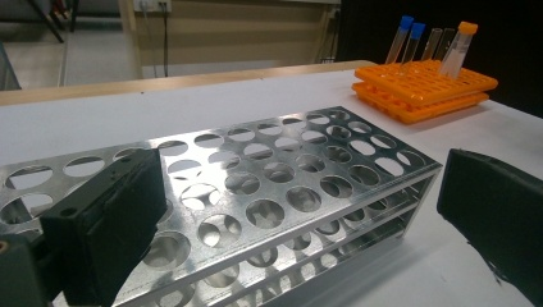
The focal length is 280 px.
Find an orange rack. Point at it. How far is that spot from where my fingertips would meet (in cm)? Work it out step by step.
Where the fingertips would meet: at (295, 158), depth ≈ 11.2 cm
Orange rack: at (414, 94), depth ≈ 38.0 cm
Forward = object depth - fingertip depth = 38.0 - 11.2 = 26.8 cm
Right of the fingertips ≈ 18.7 cm
Down from the fingertips ≈ -8.4 cm
Straight-line distance = √(forward² + right² + down²) = √(26.8² + 18.7² + (-8.4)²) = 33.7 cm
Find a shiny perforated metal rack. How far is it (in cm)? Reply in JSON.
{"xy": [295, 188], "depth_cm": 15.1}
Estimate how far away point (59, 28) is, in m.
3.07
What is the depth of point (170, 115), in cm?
35.2
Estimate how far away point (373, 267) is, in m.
0.20
